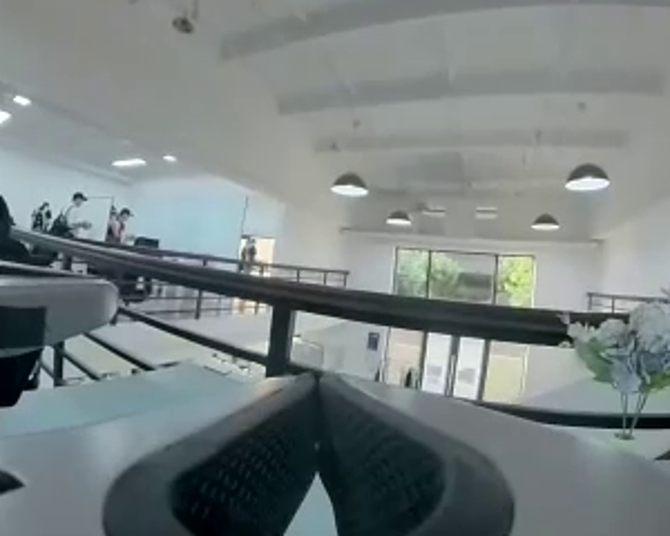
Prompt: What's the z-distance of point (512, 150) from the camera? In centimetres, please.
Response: Around 459.8 cm.

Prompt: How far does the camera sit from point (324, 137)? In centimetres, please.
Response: Around 527.4 cm.

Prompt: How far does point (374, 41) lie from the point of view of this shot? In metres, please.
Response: Around 3.127 m.

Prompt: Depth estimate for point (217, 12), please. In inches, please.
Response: Around 110.4 in.

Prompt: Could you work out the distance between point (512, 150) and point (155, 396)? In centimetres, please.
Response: Around 539.7 cm.

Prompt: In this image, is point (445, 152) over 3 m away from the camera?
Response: Yes.

